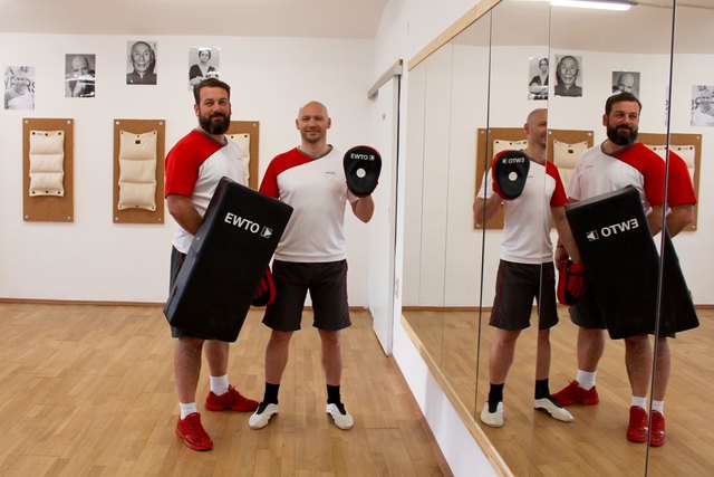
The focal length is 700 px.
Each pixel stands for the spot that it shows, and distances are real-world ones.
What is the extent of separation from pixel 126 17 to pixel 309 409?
145 inches

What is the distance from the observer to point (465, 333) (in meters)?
2.69

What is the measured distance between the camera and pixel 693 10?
3.55ft

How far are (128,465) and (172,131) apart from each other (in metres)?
3.86

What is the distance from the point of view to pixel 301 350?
484cm

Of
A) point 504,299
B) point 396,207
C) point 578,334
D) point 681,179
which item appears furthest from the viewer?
point 396,207

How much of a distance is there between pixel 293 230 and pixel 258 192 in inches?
14.6

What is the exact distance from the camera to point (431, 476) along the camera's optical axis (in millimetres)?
2840

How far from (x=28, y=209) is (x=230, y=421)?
12.6 ft

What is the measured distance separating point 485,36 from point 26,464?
8.01 ft

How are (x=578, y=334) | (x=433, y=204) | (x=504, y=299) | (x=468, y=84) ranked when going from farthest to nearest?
1. (x=433, y=204)
2. (x=468, y=84)
3. (x=504, y=299)
4. (x=578, y=334)

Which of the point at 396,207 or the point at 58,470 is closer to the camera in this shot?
the point at 58,470

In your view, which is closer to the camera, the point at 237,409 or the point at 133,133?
the point at 237,409

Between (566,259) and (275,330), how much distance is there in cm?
194

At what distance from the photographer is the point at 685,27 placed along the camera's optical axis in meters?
1.10

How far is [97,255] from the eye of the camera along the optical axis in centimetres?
631

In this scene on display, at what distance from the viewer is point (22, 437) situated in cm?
311

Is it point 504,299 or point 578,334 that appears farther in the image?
point 504,299

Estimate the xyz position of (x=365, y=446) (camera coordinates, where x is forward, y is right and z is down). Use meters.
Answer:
(3.13, 0.04, 0.93)

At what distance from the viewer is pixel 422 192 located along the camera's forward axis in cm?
351

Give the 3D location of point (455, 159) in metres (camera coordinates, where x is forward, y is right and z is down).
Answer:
(2.79, 0.40, -0.32)

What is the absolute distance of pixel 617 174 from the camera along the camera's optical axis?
131 centimetres

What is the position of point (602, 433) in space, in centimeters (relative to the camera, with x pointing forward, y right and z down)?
(140, 50, 39)
